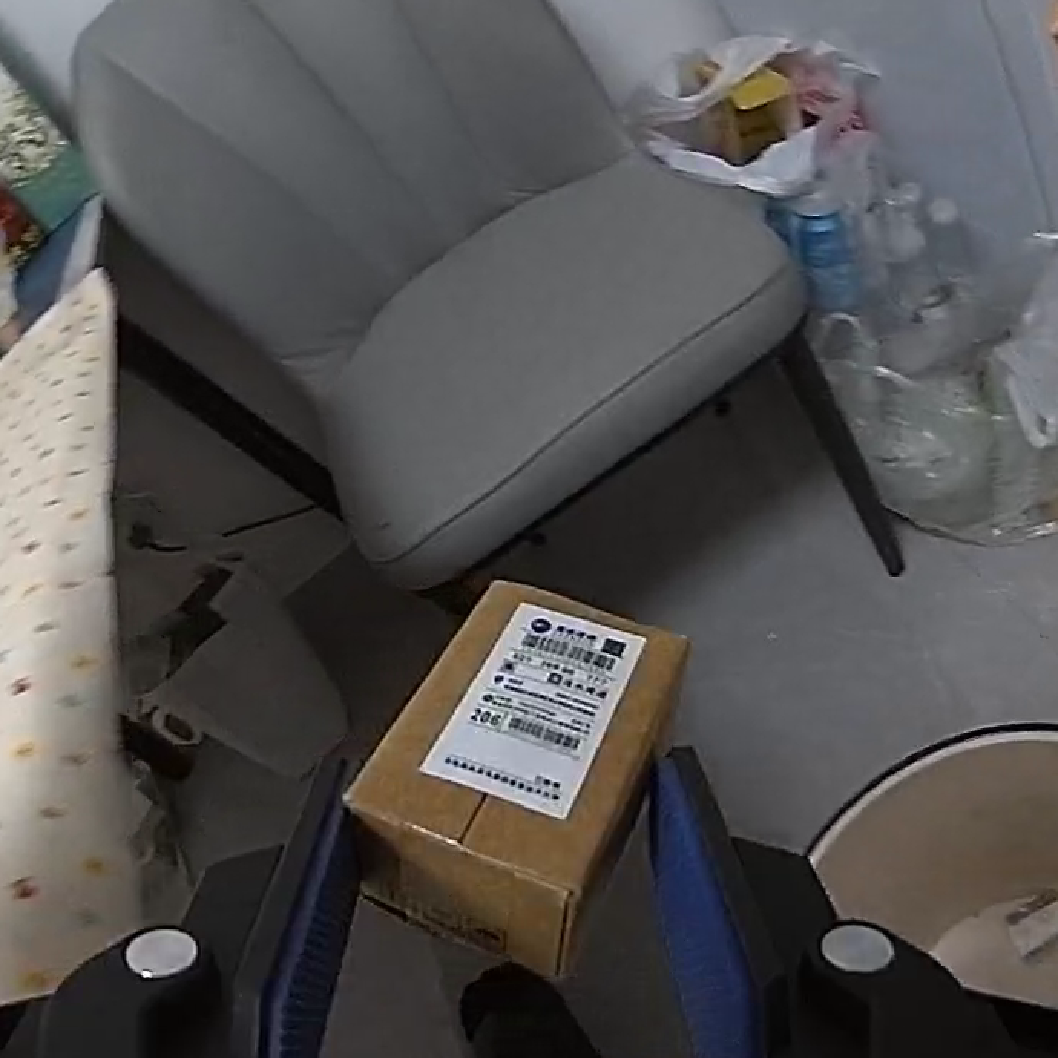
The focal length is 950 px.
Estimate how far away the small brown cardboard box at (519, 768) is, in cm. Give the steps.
Actual span ≈ 3.2 cm
Edge pixels: (396, 721), (633, 813)
Apparent span = √((633 - 396)² + (813 - 721)²) = 254 px
Distance = focal length · actual span / apparent span = 950 · 3.2 / 254 = 12.0 cm
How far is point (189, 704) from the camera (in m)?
1.185
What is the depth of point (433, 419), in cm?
81.8
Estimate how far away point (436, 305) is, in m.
0.937
